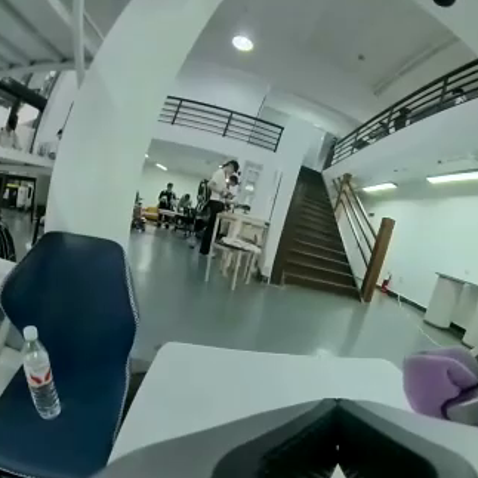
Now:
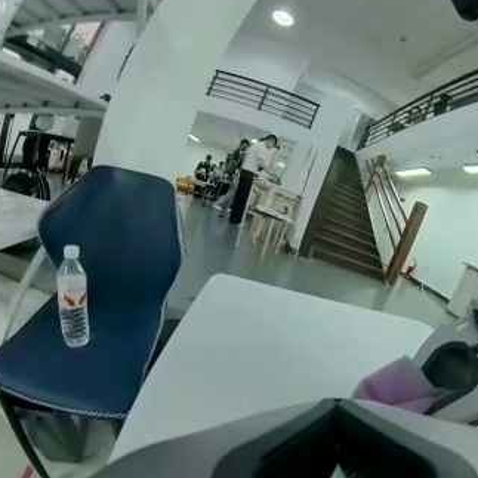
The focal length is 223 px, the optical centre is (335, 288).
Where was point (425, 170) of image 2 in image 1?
[391, 185]
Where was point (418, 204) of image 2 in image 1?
[385, 220]
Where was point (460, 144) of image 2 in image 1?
[423, 155]
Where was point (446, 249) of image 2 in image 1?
[417, 260]
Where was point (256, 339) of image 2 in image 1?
[200, 421]
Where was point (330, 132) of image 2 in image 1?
[294, 155]
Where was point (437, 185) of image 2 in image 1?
[403, 198]
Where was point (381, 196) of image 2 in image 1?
[349, 213]
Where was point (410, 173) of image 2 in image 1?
[377, 189]
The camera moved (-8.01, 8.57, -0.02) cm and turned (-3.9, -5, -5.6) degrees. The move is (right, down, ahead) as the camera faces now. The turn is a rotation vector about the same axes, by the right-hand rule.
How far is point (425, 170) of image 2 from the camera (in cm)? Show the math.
Match in image 1: (391, 185)
Lens distortion: too large to triangulate
Depth by eye ≈ 398.2 cm
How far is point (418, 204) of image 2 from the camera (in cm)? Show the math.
Match in image 1: (385, 220)
Lens distortion: too large to triangulate
Depth by eye ≈ 288.6 cm
